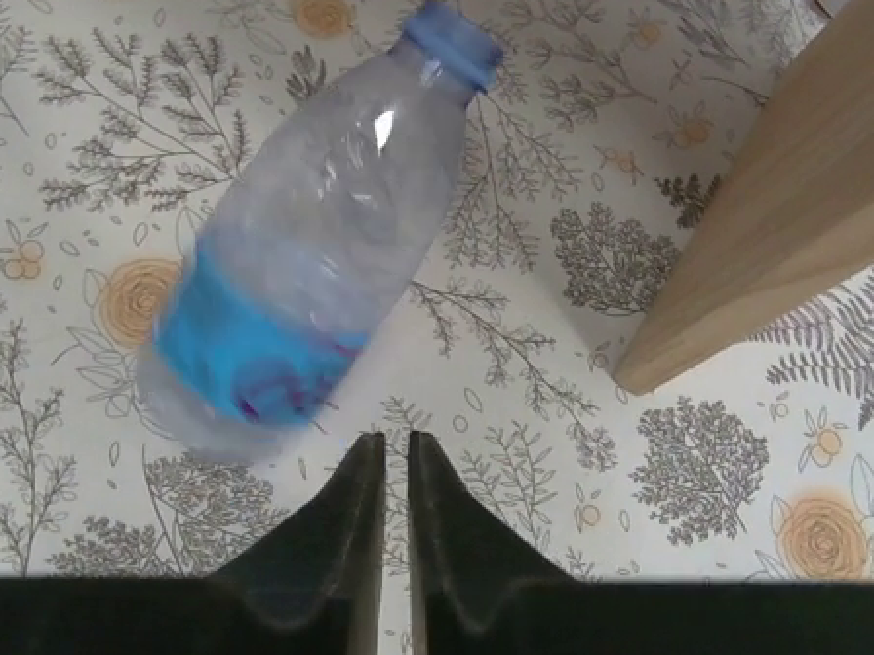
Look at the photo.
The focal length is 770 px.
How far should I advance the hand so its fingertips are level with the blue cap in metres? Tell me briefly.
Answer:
0.136 m or so.
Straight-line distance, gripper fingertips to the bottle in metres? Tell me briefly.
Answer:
roughly 0.099 m
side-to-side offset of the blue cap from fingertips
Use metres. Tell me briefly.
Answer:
For the blue cap: 0.010 m right.
